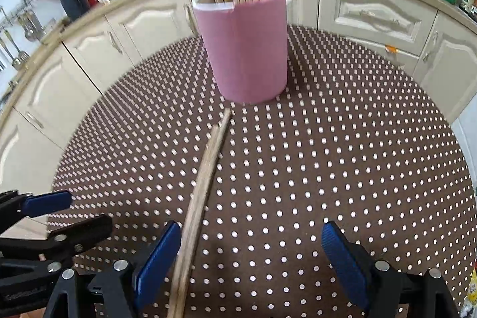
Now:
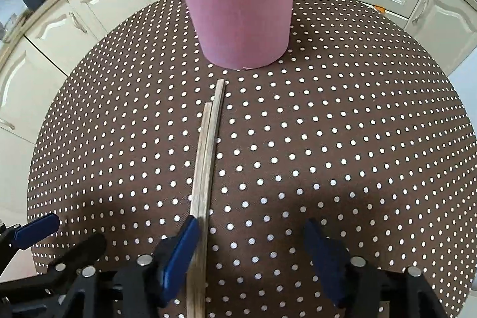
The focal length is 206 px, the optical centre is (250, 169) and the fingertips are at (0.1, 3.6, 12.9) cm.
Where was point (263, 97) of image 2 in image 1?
[260, 127]
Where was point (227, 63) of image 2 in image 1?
[234, 97]
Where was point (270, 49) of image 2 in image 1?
[269, 88]
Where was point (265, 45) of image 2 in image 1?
[264, 85]
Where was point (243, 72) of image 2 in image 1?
[247, 105]
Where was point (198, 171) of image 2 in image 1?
[200, 176]
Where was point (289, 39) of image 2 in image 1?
[287, 79]
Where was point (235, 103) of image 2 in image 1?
[238, 129]
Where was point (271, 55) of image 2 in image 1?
[270, 93]
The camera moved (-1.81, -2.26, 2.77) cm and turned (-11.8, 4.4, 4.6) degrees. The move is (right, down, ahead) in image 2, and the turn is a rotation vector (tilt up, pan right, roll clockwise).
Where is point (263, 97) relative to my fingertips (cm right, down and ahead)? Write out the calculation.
Same point in image 1: (260, 127)
Lens distortion: small
Without the rotation = (260, 127) rotated by (11.8, -4.4, -4.6) degrees = (239, 80)
Shift in x = 239 - 263 = -24 px
Pixels from centre = 239 - 250 = -11 px
Depth = (focal length × move right - pixels from centre × move ahead) / shift = (206 × (-1.81) - (-11) × 2.77) / (-24) = (-372.86 - (-30.47)) / (-24) = -342.39 / (-24) = 14.3 cm
Right of the camera ≈ 0.9 cm
Down from the camera ≈ -5.2 cm
Offset = (right, down, depth) - fingertips = (0.9, -5.2, 14.3) - (0.1, 3.6, 12.9) = (0.8, -8.8, 1.4) cm
Would closing now pinch that exact spot? no
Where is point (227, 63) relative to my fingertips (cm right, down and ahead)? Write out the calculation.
Same point in image 1: (234, 97)
Lens distortion: significant, but it mostly cancels in the depth
Without the rotation = (234, 97) rotated by (11.8, -4.4, -4.6) degrees = (207, 46)
Shift in x = 207 - 227 = -20 px
Pixels from centre = 207 - 250 = -43 px
Depth = (focal length × move right - pixels from centre × move ahead) / shift = (206 × (-1.81) - (-43) × 2.77) / (-20) = (-372.86 - (-119.11)) / (-20) = -253.75 / (-20) = 12.7 cm
Right of the camera ≈ -1.6 cm
Down from the camera ≈ -7.2 cm
Offset = (right, down, depth) - fingertips = (-1.6, -7.2, 12.7) - (0.1, 3.6, 12.9) = (-1.7, -10.8, -0.2) cm
Would closing now pinch that exact spot? no
